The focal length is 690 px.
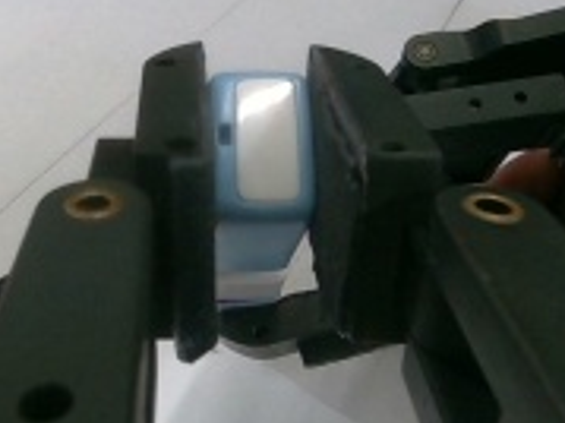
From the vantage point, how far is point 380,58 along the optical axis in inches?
13.44

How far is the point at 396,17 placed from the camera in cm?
37.1

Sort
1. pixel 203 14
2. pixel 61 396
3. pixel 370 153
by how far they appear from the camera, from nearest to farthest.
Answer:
pixel 61 396
pixel 370 153
pixel 203 14

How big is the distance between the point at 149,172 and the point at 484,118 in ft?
0.316

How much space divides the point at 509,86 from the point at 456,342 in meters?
0.093

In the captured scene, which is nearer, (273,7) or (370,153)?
(370,153)

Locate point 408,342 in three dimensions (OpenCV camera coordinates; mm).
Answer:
(16, 17, 92)

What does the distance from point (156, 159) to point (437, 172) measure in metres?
0.035

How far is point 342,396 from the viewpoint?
22.1 centimetres

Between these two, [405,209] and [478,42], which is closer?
[405,209]

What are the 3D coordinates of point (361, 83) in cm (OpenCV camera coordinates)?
(1.2, -1.9, 10.3)

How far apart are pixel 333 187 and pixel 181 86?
27 millimetres

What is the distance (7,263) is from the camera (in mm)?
211

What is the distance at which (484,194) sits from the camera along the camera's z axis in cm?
8.5

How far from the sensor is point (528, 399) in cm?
6.1

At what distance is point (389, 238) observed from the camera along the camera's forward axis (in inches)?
3.55

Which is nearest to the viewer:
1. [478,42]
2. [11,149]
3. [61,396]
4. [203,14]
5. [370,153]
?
[61,396]

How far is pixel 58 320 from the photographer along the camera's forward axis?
61 mm

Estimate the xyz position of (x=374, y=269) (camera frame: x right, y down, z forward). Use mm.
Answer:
(12, 7, 92)

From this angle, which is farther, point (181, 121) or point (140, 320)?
point (181, 121)

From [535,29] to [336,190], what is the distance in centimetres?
8.8

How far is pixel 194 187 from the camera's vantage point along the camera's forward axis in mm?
85

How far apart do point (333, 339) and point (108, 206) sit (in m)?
0.083
